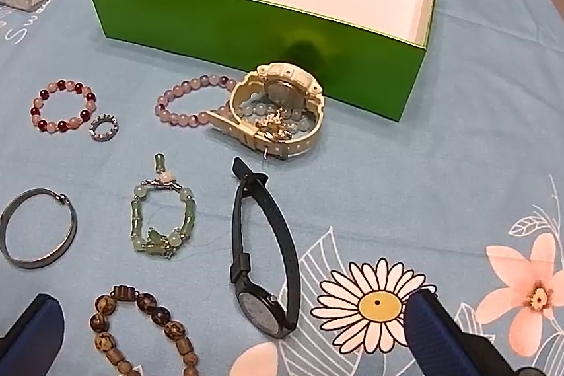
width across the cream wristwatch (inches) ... 2.6
